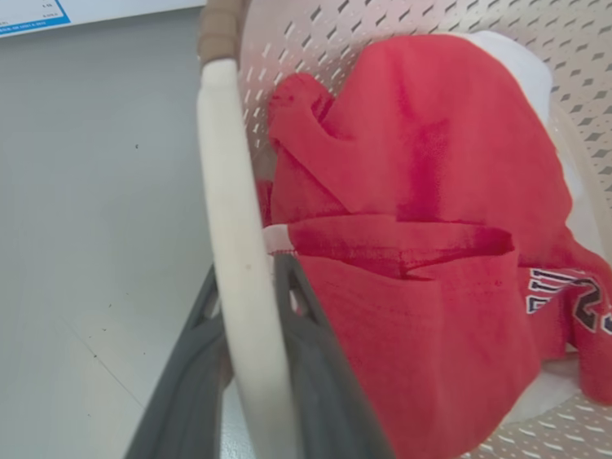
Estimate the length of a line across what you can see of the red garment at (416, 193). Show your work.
True size ~ 17.3 cm
Opposite edges: (357, 64), (513, 403)
Size in the image = sqrt((513 - 357)**2 + (403 - 64)**2) = 373 px
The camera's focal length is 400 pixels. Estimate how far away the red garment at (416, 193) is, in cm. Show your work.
Distance from the camera = focal length * true size / size in the image = 400 * 17.3 / 373 = 18.6 cm
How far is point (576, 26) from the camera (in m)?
0.215
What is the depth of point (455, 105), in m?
0.189
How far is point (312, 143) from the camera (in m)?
0.174
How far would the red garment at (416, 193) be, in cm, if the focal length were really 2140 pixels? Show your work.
Distance from the camera = focal length * true size / size in the image = 2140 * 17.3 / 373 = 99.3 cm
